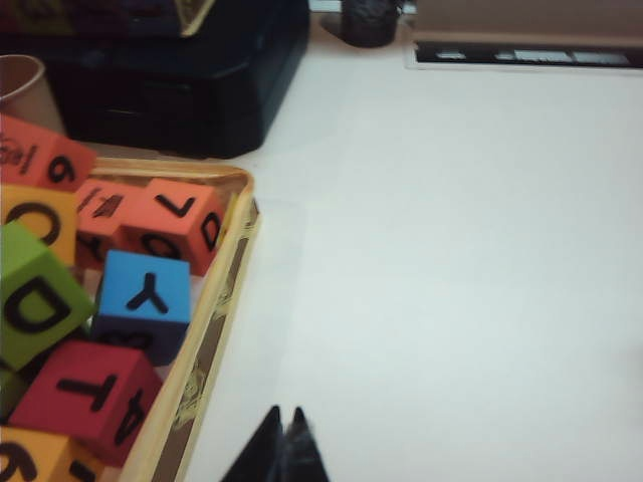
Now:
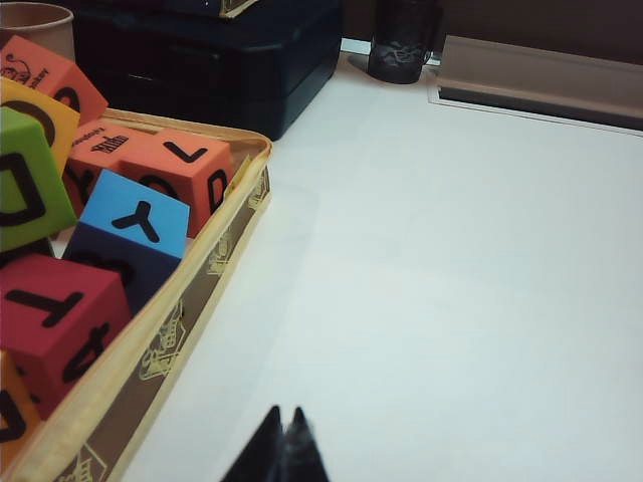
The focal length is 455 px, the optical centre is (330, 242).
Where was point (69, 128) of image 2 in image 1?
[71, 211]
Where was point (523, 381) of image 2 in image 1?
[490, 374]
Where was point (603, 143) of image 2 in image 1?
[582, 89]
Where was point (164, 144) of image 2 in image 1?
[155, 198]
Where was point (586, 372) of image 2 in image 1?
[545, 357]
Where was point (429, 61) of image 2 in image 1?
[404, 10]
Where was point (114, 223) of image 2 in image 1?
[128, 305]
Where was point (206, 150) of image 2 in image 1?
[194, 199]
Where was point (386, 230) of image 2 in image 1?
[368, 235]
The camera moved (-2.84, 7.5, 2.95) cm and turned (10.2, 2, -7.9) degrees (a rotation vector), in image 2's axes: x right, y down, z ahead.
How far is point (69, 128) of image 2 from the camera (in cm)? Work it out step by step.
Same point in image 1: (71, 211)
Lens distortion: small
Corrected for the turn = (71, 211) rotated by (-10.2, -2, 7.9) degrees = (52, 255)
Shift in y = 255 - 128 = 127 px
Pixels from centre = 255 - 242 = 13 px
Depth = (focal length * move down - pixels from centre * move ahead) / shift = (455 * 7.5 - 13 * 2.95) / 127 = (3412.5 - 38.35) / 127 = 3374.15 / 127 = 26.6 cm
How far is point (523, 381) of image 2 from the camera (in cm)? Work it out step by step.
Same point in image 1: (490, 374)
Lens distortion: small
Corrected for the turn = (490, 374) rotated by (-10.2, -2, 7.9) degrees = (457, 487)
Shift in y = 487 - 381 = 106 px
Pixels from centre = 487 - 242 = 245 px
Depth = (focal length * move down - pixels from centre * move ahead) / shift = (455 * 7.5 - 245 * 2.95) / 106 = (3412.5 - 722.75) / 106 = 2689.75 / 106 = 25.4 cm
